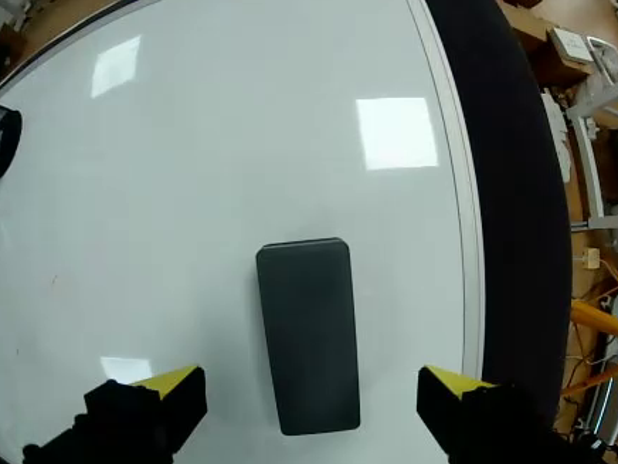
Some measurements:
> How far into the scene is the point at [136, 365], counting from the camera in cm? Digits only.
18.4
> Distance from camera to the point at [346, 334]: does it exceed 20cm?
nope
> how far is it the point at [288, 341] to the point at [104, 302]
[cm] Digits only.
15.4
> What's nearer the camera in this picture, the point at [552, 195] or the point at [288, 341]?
point at [288, 341]
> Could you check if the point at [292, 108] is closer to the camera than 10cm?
nope
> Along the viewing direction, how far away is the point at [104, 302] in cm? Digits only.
18.7
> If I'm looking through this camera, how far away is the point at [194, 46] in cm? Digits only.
19.4
